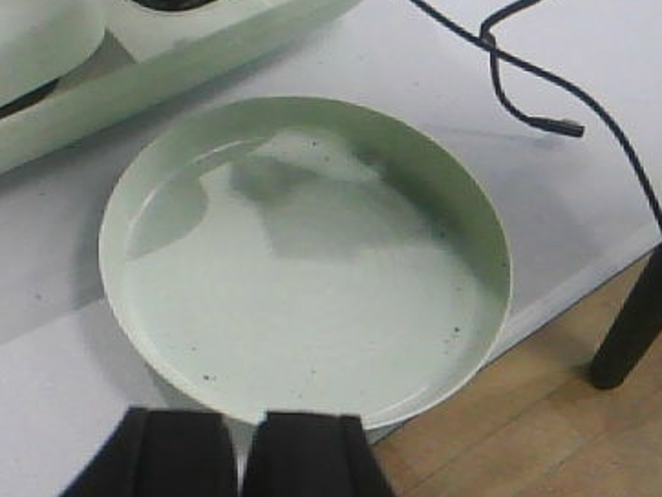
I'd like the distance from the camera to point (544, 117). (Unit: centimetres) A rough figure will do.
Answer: It's 50 centimetres away.
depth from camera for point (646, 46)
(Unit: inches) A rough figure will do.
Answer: Somewhere near 21 inches.
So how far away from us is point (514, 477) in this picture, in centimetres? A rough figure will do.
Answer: Close to 125 centimetres.
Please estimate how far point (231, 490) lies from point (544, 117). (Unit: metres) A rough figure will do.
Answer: That's roughly 0.43 metres.
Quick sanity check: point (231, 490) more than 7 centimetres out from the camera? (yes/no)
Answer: yes
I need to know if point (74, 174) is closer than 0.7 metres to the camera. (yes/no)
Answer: yes
